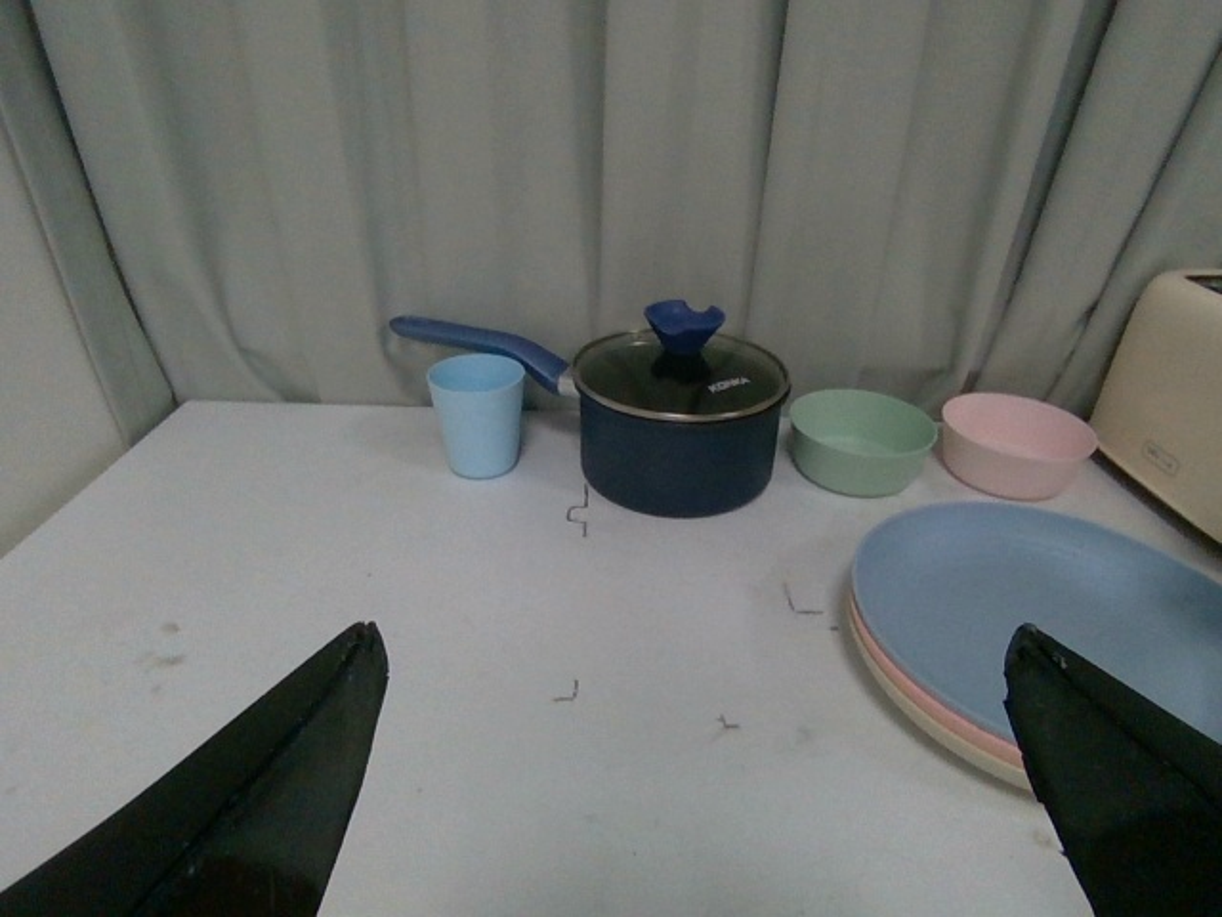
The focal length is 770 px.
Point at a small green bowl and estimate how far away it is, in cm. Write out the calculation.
Position in the image: (867, 459)
Edge pixels: (793, 443), (932, 443)
Size in the image = 932 - 793 = 139 px
Real size: about 11.4 cm
Distance from the camera = focal length * real size / size in the image = 770 * 11.4 / 139 = 63.2 cm
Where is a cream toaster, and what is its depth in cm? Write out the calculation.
Position in the image: (1156, 419)
Edge pixels: (1156, 277), (1156, 495)
Size in the image = 495 - 277 = 218 px
Real size: about 17.6 cm
Distance from the camera = focal length * real size / size in the image = 770 * 17.6 / 218 = 62.2 cm
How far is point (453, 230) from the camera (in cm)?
60.9
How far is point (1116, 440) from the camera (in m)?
0.641
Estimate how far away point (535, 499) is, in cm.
59.9
